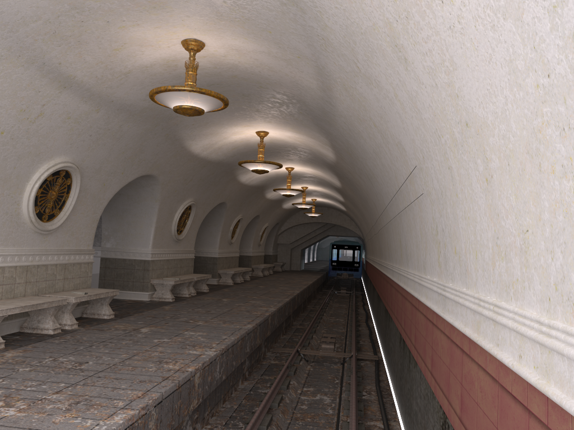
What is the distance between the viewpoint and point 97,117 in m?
7.60

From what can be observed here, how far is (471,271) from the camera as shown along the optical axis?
2.91m

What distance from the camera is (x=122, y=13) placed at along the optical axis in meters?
5.55

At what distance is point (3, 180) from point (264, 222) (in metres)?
18.3

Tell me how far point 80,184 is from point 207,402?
4127mm

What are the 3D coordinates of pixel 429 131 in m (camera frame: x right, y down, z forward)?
(0.98, -0.57, 3.42)

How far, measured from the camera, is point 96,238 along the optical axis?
12274 millimetres

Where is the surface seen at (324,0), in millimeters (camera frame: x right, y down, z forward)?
(288, -1661, 3841)

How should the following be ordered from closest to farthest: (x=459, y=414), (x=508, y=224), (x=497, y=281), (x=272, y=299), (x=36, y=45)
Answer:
(x=508, y=224) → (x=497, y=281) → (x=459, y=414) → (x=36, y=45) → (x=272, y=299)

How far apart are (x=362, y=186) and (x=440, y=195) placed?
7501 millimetres

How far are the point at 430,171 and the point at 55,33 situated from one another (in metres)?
4.41

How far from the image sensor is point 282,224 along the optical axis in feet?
98.5

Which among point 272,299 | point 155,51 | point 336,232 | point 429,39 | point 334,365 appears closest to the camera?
point 429,39

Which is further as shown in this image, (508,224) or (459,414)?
(459,414)

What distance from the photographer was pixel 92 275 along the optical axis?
12.2 m

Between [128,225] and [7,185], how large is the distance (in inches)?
212

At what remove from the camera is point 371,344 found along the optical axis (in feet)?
43.5

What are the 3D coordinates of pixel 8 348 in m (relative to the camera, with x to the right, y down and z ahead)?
(-3.49, 1.68, 6.23)

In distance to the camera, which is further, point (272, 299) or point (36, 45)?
point (272, 299)

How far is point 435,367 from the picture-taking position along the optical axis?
4081mm

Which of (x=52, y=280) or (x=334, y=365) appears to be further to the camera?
(x=334, y=365)

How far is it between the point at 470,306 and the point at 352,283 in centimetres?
3499

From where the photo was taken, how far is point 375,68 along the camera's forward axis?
4.03m
